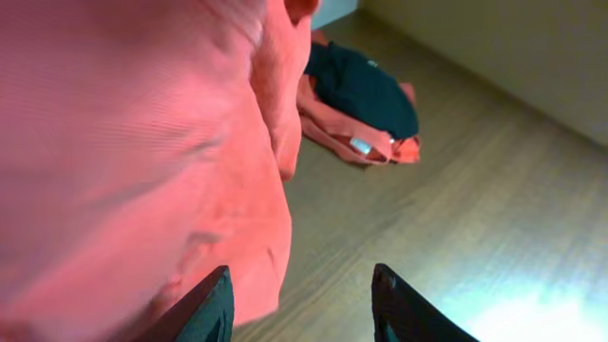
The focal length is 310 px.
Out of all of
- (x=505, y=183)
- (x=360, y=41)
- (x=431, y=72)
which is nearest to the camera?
(x=505, y=183)

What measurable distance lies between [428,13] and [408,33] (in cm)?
6.4

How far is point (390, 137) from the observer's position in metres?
0.485

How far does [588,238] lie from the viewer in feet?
1.474

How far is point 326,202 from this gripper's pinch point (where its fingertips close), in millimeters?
357

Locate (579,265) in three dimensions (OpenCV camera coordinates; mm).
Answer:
(380, 130, 423)

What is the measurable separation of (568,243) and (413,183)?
0.232m

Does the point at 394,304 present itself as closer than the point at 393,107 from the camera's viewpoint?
Yes

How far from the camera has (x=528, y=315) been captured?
1.245ft

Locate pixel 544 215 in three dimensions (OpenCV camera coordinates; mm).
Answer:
(368, 66, 468)

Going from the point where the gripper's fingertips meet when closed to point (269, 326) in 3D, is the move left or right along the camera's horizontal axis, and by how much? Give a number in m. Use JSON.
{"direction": "left", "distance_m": 0.040}

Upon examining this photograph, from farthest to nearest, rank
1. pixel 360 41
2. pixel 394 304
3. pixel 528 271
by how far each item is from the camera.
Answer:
pixel 360 41 > pixel 528 271 > pixel 394 304

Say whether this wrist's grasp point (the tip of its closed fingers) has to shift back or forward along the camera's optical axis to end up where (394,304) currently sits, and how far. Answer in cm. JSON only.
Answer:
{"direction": "back", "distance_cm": 2.3}

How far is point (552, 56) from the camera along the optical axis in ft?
1.831

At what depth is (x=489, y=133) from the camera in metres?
0.562

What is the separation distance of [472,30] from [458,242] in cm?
46.3

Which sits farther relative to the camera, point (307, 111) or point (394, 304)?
point (307, 111)

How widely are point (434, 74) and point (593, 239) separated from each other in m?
0.396

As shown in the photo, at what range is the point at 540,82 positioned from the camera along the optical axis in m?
0.591

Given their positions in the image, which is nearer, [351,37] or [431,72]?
[431,72]

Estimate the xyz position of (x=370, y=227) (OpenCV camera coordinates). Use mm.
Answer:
(93, 78, 434)

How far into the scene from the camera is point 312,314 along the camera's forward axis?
0.362 m

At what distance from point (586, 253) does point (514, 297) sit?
0.148 meters

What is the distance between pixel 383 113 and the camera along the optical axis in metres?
0.481

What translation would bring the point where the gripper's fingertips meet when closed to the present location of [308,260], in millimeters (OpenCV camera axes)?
(5, 82, 305)

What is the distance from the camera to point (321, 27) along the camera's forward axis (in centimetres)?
72.1

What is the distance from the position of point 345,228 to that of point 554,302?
281 mm
